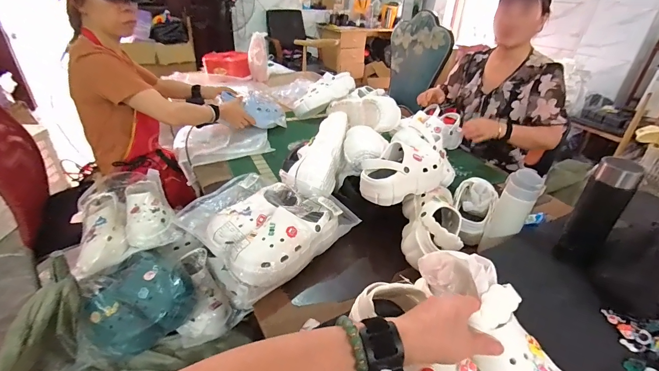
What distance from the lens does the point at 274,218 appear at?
0.688 metres

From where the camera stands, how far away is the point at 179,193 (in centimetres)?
128.8

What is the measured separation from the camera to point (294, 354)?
0.279 meters

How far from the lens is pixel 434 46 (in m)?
1.886

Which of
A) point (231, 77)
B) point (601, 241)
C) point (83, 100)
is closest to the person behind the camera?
point (601, 241)

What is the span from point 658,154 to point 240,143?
256.4 centimetres

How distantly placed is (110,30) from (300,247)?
885 millimetres

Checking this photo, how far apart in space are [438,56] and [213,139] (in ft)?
4.527

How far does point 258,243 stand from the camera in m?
0.656

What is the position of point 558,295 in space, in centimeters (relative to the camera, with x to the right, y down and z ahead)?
(40.0, 19.3, 57.3)

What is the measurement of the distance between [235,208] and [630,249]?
77.0cm

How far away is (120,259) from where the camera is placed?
0.851 metres

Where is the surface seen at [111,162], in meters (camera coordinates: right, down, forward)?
(-0.717, -0.075, 1.079)

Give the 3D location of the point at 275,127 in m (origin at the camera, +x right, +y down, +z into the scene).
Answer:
(-0.217, -0.231, 1.309)

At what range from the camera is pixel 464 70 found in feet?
4.601

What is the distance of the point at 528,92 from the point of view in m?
1.209

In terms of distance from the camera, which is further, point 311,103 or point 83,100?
point 311,103

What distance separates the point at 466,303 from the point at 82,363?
806 millimetres

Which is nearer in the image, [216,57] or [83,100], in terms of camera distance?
[83,100]

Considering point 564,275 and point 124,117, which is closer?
point 564,275

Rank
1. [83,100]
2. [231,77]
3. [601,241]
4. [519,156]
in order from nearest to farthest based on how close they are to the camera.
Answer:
[601,241], [83,100], [519,156], [231,77]

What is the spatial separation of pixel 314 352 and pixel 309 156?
0.571 m

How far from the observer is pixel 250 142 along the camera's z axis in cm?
118.0
